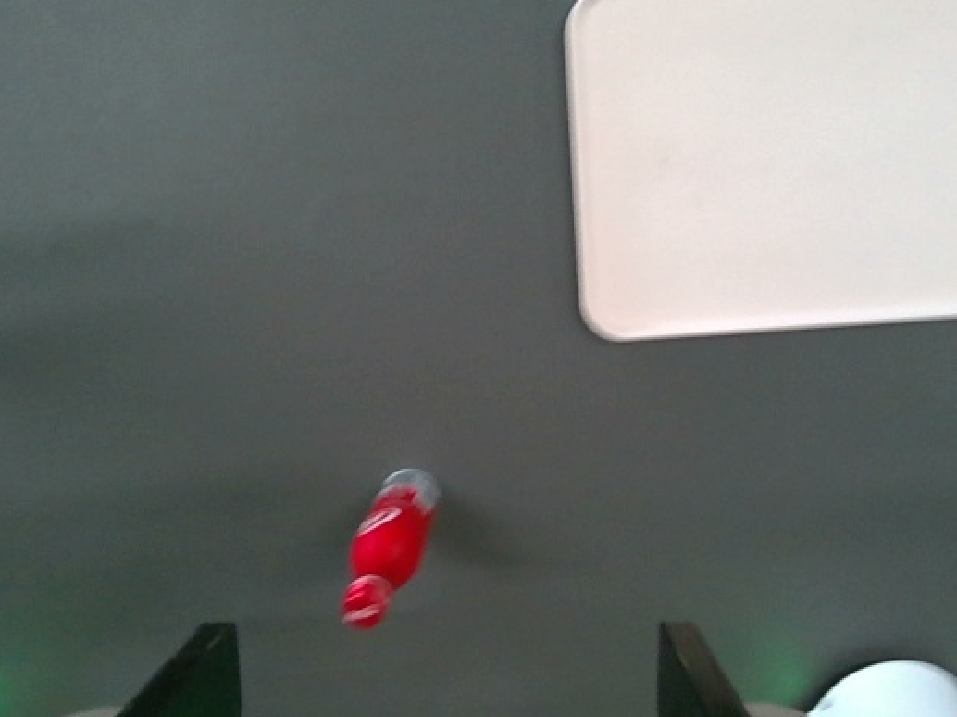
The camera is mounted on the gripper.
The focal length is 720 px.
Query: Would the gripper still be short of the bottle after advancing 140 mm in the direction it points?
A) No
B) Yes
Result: B
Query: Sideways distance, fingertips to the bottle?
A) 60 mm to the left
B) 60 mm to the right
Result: A
